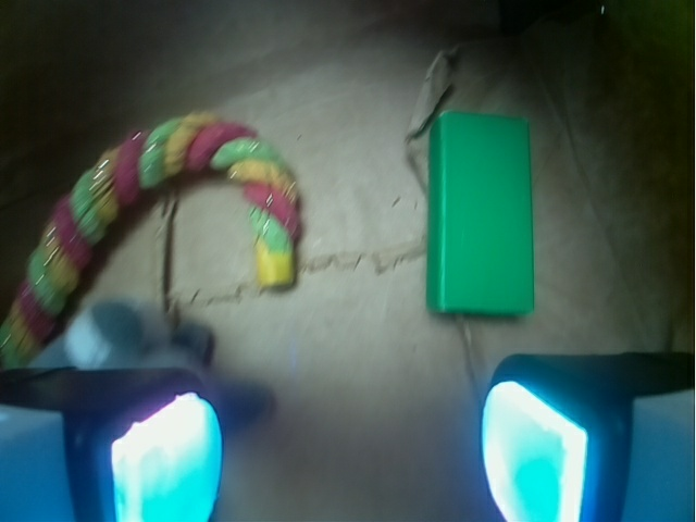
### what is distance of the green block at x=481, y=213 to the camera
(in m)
Looks like 0.105 metres.

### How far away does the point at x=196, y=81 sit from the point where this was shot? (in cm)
It's 13.3 centimetres away.

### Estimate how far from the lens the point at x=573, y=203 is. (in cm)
Looks like 11.9 centimetres.

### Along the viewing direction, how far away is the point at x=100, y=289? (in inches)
It's roughly 5.3 inches from the lens.

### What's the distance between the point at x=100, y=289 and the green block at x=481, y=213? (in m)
It comes to 0.140 metres.

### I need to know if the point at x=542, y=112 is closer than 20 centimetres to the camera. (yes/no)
Yes

